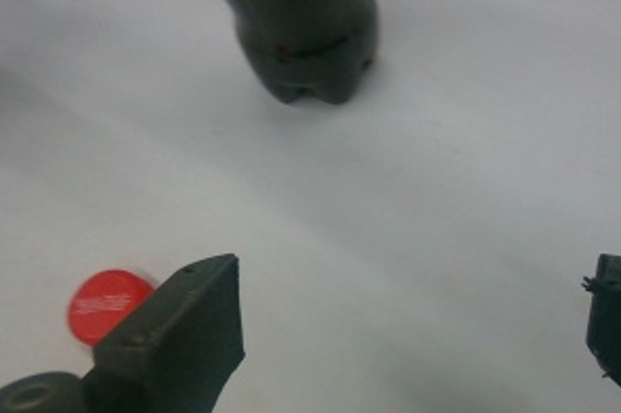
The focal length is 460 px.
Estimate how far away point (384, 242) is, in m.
0.179
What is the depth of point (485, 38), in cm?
21.8
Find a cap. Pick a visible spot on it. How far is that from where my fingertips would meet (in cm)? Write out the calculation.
Where the fingertips would meet: pixel (408, 277), depth ≈ 11.2 cm
Cap: pixel (103, 307), depth ≈ 16.7 cm
Ahead = object depth - fingertip depth = 16.7 - 11.2 = 5.5 cm
Right of the fingertips ≈ -10.8 cm
Down from the fingertips ≈ 1.4 cm
Straight-line distance = √(ahead² + right² + down²) = √(5.5² + (-10.8)² + 1.4²) = 12.2 cm
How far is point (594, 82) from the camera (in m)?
0.200
